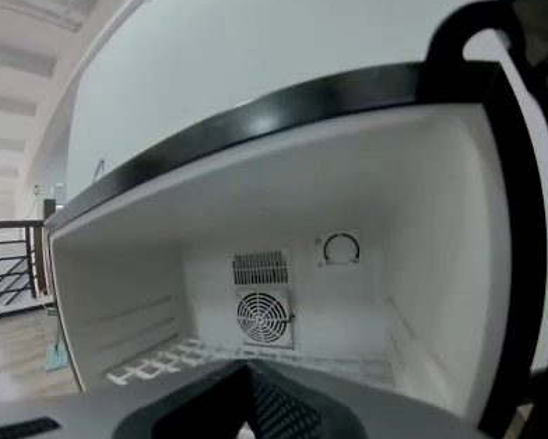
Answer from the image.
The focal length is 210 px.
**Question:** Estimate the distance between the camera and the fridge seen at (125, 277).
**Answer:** Approx. 26.0 cm

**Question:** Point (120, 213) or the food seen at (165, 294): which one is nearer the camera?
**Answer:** Not in this picture

